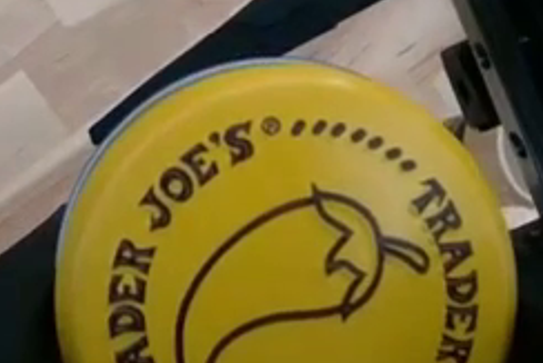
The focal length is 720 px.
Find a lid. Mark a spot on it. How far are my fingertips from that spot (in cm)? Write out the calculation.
Where the fingertips would meet: at (266, 243), depth ≈ 10.9 cm
Lid: at (285, 272), depth ≈ 7.2 cm
Ahead = object depth - fingertip depth = 7.2 - 10.9 = -3.7 cm
Right of the fingertips ≈ -0.2 cm
Down from the fingertips ≈ -0.3 cm
Straight-line distance = √(ahead² + right² + down²) = √((-3.7)² + (-0.2)² + (-0.3)²) = 3.7 cm
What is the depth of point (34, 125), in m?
0.381
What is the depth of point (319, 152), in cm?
7.3
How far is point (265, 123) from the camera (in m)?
0.073
